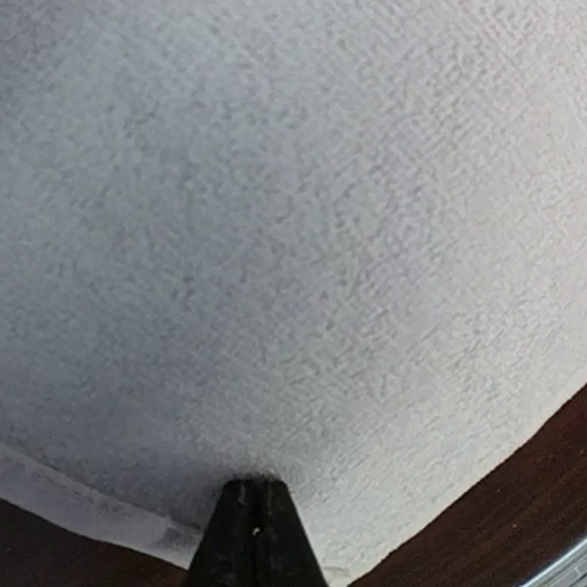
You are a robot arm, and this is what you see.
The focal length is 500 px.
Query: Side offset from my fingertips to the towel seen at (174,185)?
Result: Best guess: 11 millimeters to the left.
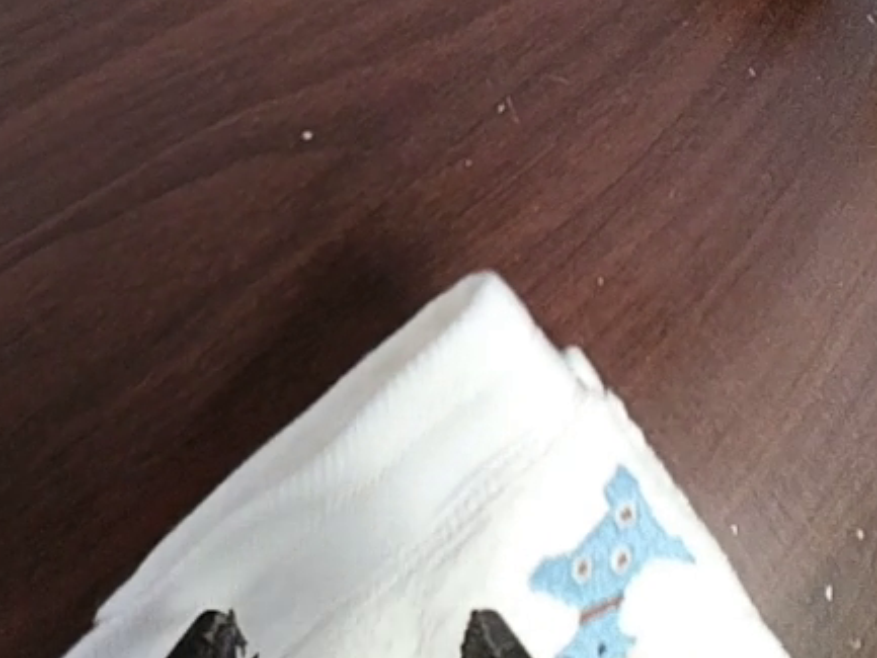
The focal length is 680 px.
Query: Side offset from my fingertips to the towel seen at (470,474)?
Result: Best guess: 22 millimeters to the right.
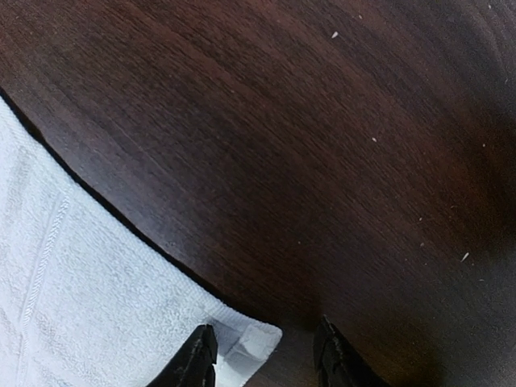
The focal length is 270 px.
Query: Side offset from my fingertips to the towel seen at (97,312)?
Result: Best guess: 69 millimeters to the left.
